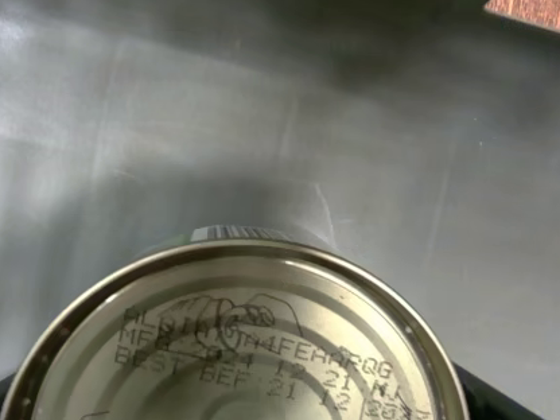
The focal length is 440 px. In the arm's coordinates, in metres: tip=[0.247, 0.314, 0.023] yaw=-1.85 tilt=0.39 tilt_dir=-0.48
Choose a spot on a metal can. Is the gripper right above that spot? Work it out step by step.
Metal can: pixel (236, 364)
Spot straight below the gripper: (238, 384)
Error right in the image ~ -0.002 m
Error up in the image ~ 0.014 m
Image right, in the arm's axes = (cos(yaw), sin(yaw)) = (cos(-1.85), sin(-1.85)) = (-0.276, -0.961)
Image up, in the arm's axes = (-sin(yaw), cos(yaw)) = (0.961, -0.276)
Move = error right * image right + error up * image up = -0.002 * (-0.276, -0.961) + 0.014 * (0.961, -0.276) = (0.014, -0.002) m
Goal = tip + move = (0.247, 0.314) + (0.014, -0.002) = (0.261, 0.312) m
Length of the move = sqrt(0.014**2 + (-0.002)**2) = 0.014 m
Lined up (within 0.02 m)? 0.014 < 0.02, so yes
